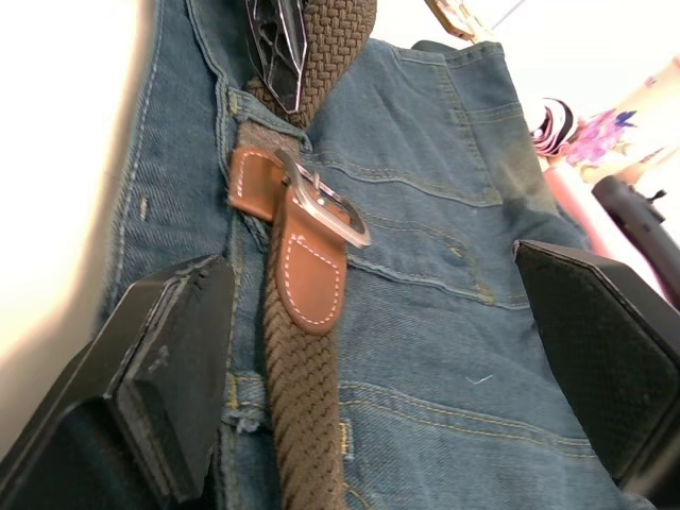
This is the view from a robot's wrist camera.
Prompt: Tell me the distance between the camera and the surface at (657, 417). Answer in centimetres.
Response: About 6.0 centimeters

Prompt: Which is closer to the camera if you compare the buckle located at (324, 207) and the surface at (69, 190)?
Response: The surface at (69, 190)

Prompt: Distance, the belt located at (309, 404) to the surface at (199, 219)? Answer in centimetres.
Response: About 6.4 centimeters

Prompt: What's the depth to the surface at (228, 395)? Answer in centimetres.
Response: About 9.7 centimeters

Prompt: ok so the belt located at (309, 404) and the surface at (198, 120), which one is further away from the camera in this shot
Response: The surface at (198, 120)

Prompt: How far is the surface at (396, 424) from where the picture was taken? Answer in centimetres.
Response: About 13.5 centimeters

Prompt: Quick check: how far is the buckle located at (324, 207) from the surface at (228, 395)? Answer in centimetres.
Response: About 7.2 centimeters

